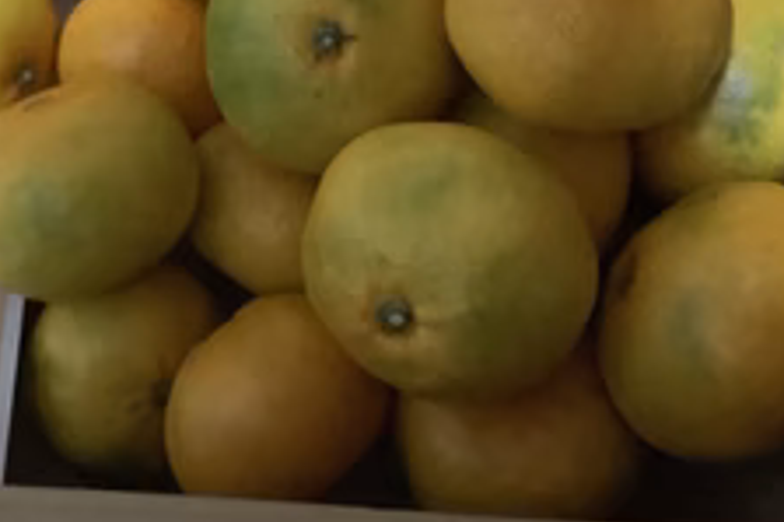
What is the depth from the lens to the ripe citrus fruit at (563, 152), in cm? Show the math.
Edges: (472, 87), (619, 227)
Actual span parallel to the image plane ≈ 7.1 cm
Span in pixels = √((619 − 472)² + (227 − 87)²) = 203 px
Focal length ≈ 1250 px
Depth = focal length × actual span / span in pixels = 1250 × 7.1 / 203 = 43.7 cm
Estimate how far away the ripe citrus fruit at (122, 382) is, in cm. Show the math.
Edges: (158, 267), (158, 470)
Actual span parallel to the image plane ≈ 7.2 cm
Span in pixels = 470 − 267 = 203 px
Depth = focal length × actual span / span in pixels = 1250 × 7.2 / 203 = 44.3 cm
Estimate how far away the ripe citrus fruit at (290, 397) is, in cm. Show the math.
Edges: (168, 398), (389, 398)
Actual span parallel to the image plane ≈ 7.5 cm
Span in pixels = 389 − 168 = 221 px
Depth = focal length × actual span / span in pixels = 1250 × 7.5 / 221 = 42.4 cm
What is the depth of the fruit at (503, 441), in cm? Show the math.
Edges: (397, 436), (634, 437)
Actual span parallel to the image plane ≈ 7.8 cm
Span in pixels = √((634 − 397)² + (437 − 436)²) = 237 px
Depth = focal length × actual span / span in pixels = 1250 × 7.8 / 237 = 41.1 cm
